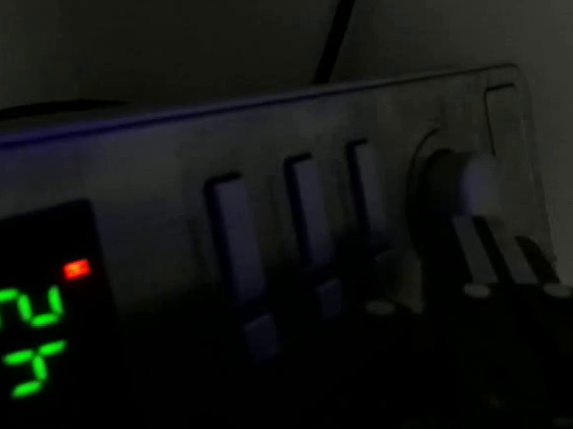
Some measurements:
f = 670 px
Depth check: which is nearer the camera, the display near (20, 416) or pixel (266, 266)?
display near (20, 416)
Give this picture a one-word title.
Controls
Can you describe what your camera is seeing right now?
I'm looking at a very dark, blurry view of the front of an appliance or piece of equipment. Its panel has a row of upright, bar-shaped controls and a rounded knob, and part of a lit readout shows at the left edge. A plain wall is behind it.
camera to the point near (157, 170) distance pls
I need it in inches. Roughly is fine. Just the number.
5
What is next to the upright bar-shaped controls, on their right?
A rounded knob
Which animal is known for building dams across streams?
Beavers are known for building dams across streams.
